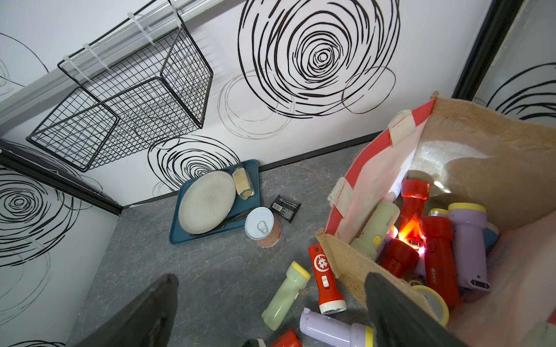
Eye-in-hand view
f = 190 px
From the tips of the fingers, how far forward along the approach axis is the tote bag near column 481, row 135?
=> ~18.0 cm.
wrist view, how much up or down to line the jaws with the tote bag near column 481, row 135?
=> 1.8 cm up.
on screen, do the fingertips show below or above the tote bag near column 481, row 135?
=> Below.
